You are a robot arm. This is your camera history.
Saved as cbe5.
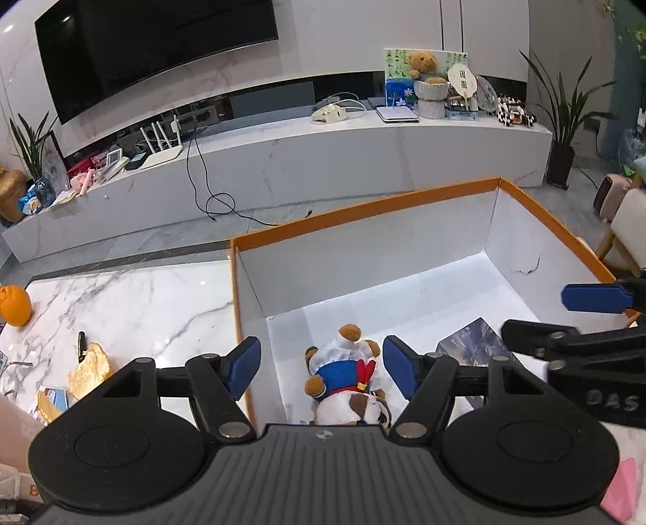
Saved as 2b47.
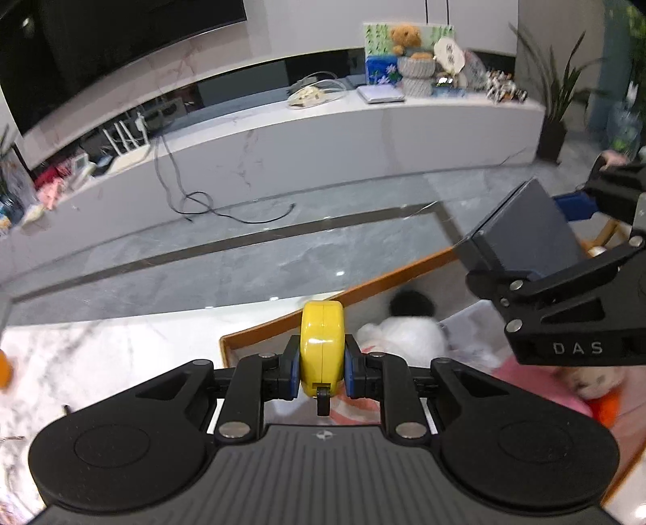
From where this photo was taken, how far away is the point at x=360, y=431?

Estimated at 6 cm.

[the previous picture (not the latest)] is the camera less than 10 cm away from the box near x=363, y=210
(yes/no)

No

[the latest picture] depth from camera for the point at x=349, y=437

That's 6 cm.

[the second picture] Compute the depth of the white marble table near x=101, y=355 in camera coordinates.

Close to 26 cm.

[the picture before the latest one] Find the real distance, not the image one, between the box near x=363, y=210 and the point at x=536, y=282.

Around 18 cm, point to point.

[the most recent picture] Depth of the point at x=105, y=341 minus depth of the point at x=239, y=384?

It's 19 cm farther away.

